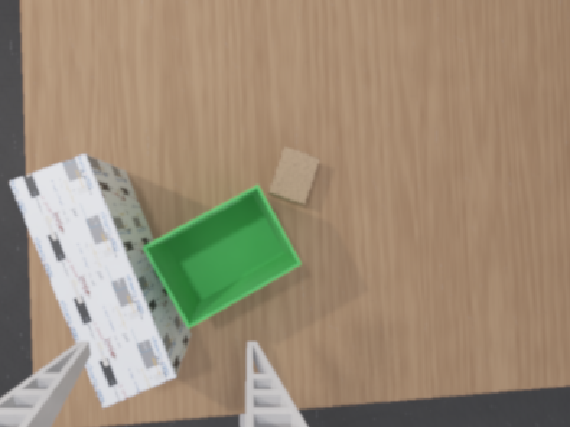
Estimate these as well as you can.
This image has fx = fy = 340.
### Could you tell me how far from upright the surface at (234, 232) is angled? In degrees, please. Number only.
90

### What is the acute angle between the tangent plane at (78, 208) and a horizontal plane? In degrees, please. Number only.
0

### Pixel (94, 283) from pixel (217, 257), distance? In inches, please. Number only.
5.2

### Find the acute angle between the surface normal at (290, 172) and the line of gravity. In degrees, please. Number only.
0

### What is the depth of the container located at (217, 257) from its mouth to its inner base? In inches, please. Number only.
3.1

